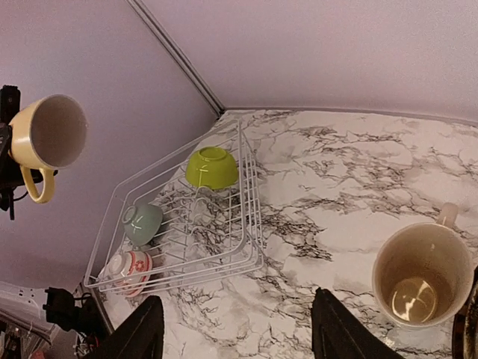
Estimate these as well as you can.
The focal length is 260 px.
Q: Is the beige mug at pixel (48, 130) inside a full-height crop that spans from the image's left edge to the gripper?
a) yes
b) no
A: a) yes
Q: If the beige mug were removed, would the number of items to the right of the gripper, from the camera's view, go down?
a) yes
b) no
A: b) no
